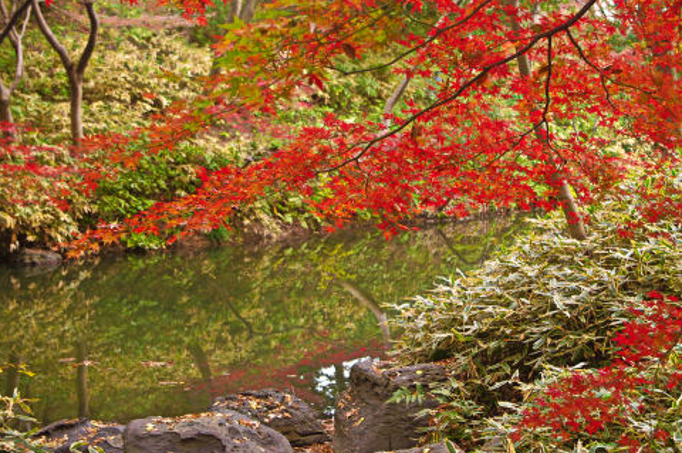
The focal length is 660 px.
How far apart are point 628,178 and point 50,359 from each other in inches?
213

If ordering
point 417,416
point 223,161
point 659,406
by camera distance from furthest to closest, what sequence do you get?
point 223,161 → point 417,416 → point 659,406

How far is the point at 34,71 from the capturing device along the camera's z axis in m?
13.1

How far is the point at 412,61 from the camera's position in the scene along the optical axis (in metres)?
4.13

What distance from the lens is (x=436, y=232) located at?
45.4 ft

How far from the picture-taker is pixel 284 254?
11.7 m

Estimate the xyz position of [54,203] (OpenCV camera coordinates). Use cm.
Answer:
(-388, -31, 926)

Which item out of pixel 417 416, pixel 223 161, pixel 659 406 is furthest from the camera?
pixel 223 161

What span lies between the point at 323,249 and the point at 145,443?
9.06 metres

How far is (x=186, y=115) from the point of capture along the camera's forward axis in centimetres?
243

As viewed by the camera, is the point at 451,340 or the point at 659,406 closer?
the point at 659,406

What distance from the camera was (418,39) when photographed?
9.61ft

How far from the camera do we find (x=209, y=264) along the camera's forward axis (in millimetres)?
10860

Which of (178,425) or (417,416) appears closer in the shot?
(178,425)

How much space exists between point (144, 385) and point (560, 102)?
13.3 ft

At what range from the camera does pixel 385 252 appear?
11.8 metres

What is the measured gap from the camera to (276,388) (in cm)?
547

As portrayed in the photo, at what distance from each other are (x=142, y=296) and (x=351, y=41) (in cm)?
735

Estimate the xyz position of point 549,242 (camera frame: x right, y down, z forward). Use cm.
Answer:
(156, 12, 490)

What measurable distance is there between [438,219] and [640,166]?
9.33 meters

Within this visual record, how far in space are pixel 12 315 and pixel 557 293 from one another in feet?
20.0

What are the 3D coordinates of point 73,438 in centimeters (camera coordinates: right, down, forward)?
(-141, 112, 358)

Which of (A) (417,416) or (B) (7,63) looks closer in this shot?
(A) (417,416)
